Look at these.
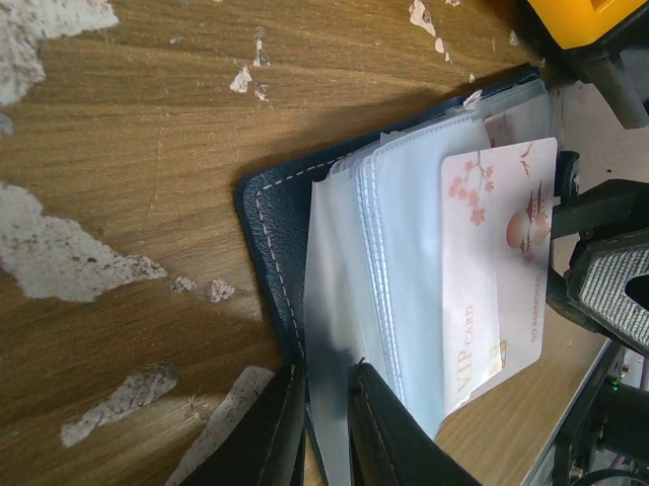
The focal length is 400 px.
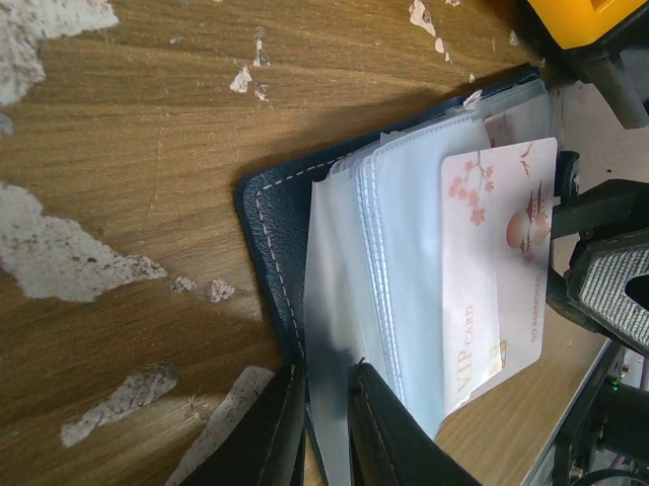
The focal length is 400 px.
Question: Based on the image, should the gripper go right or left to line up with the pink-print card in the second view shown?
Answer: right

